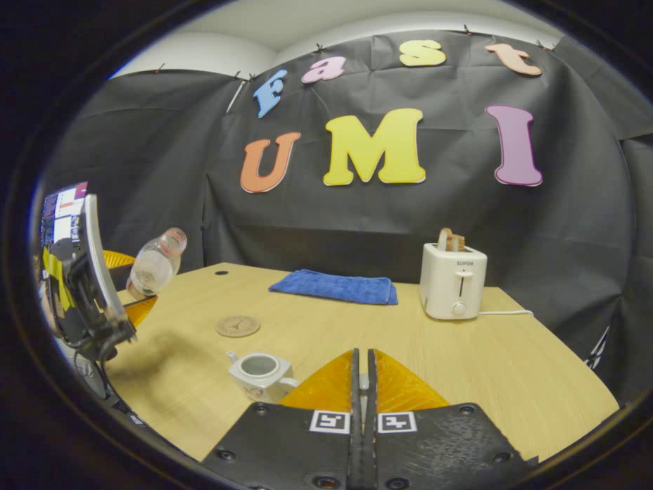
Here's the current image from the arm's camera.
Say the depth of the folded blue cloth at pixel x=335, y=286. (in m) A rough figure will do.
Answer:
0.62 meters
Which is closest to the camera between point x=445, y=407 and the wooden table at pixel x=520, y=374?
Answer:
point x=445, y=407
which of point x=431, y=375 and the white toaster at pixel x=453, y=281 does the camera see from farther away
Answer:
the white toaster at pixel x=453, y=281
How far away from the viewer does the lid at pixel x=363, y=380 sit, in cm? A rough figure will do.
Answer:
10 centimeters
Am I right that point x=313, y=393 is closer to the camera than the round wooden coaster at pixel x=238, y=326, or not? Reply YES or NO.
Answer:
YES
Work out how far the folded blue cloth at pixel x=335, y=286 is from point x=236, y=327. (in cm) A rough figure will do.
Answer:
31 centimeters
